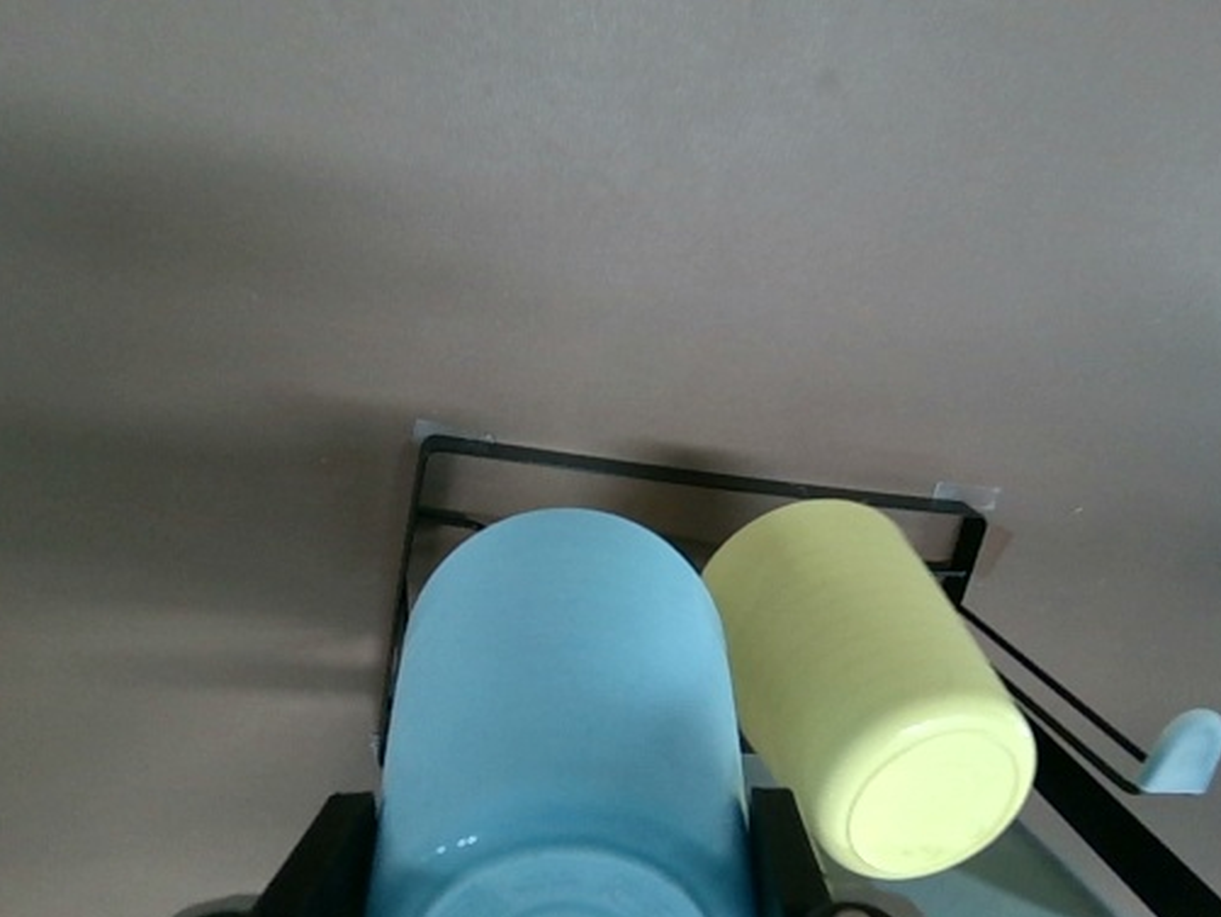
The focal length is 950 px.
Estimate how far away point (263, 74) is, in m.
0.277
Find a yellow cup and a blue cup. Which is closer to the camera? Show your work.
Yellow cup: at (874, 684), depth ≈ 23.0 cm
Blue cup: at (560, 782), depth ≈ 12.9 cm
Depths: 12.9 < 23.0
Answer: blue cup
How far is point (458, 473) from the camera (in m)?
0.336
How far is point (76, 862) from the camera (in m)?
0.354
